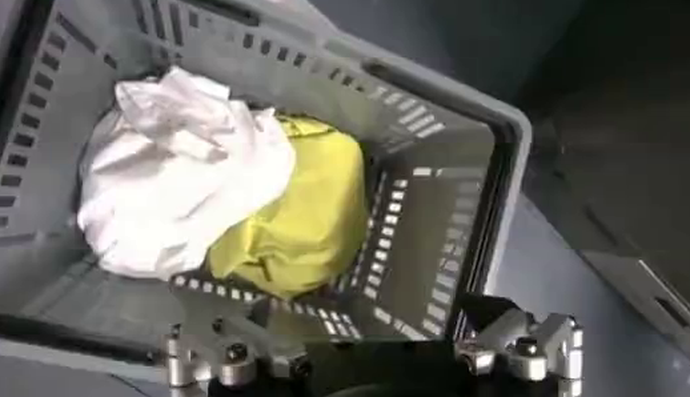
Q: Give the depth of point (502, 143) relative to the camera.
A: I'd estimate 31.7 cm.
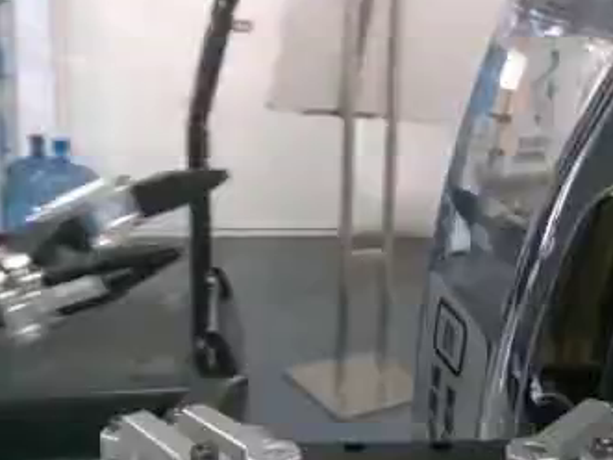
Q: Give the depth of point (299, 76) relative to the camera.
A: I'd estimate 133.1 cm.
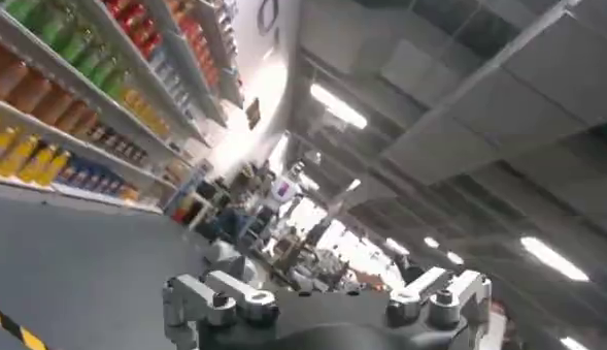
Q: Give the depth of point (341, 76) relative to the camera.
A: I'd estimate 525.3 cm.
